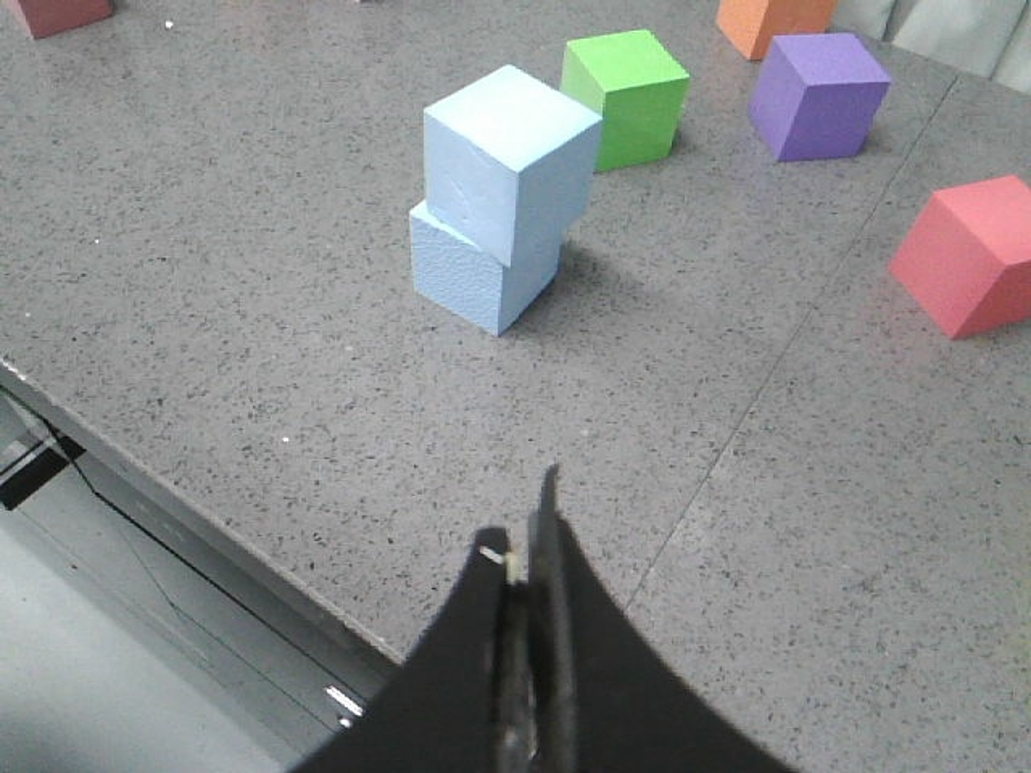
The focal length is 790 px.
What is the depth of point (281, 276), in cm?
45.5
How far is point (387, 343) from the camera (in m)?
0.43
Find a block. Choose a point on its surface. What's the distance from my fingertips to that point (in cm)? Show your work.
Where the fingertips would meet: at (531, 585), depth: about 11.7 cm
Block: at (960, 261), depth: about 44.1 cm
Forward = object depth - fingertip depth = 44.1 - 11.7 = 32.4 cm
Right of the fingertips: about 24.5 cm
Down from the fingertips: about -9.1 cm
Straight-line distance = sqrt(forward^2 + right^2 + down^2) = sqrt(32.4^2 + 24.5^2 + (-9.1)^2) = 41.6 cm
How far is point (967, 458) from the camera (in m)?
0.41
